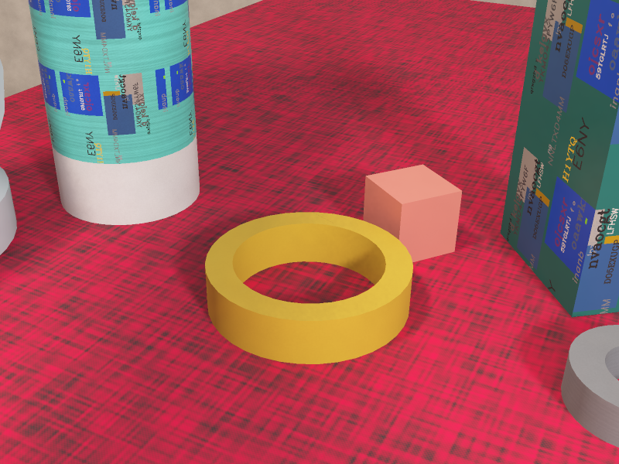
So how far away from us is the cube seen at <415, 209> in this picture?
407 mm
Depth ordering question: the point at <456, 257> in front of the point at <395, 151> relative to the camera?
yes
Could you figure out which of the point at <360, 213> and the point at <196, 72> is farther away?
the point at <196, 72>
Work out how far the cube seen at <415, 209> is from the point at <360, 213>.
72 mm
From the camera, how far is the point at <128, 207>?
451 mm
